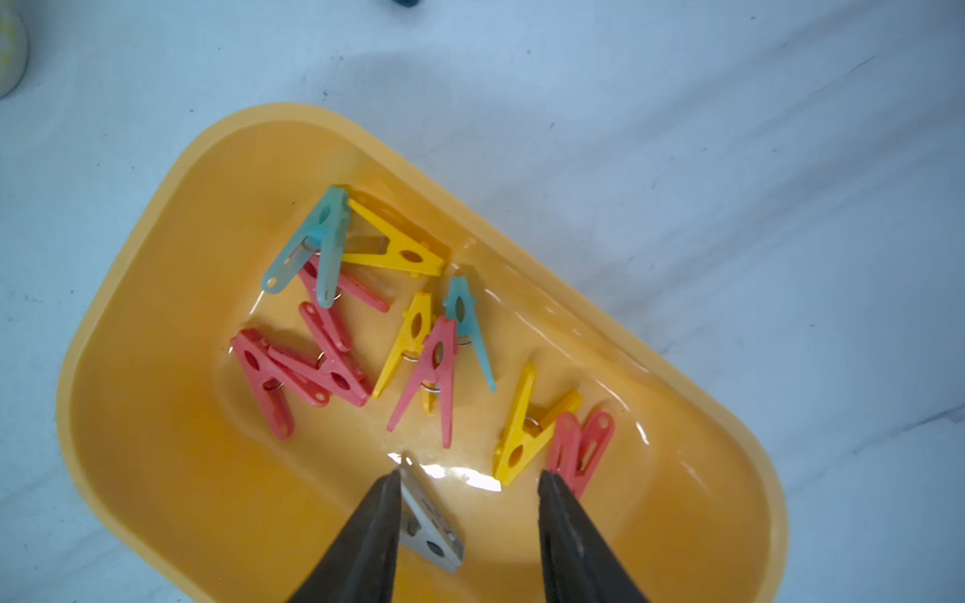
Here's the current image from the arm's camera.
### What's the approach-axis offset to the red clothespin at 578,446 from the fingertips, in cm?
Roughly 6 centimeters

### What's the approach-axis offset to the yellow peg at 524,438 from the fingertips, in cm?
Roughly 6 centimeters

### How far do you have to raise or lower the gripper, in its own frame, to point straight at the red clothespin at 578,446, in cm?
Down by 4 centimeters

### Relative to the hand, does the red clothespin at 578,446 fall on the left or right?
Right

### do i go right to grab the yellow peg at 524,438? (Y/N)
Y

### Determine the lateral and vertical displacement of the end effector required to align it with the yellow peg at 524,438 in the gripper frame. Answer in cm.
Right by 2 centimeters, down by 4 centimeters

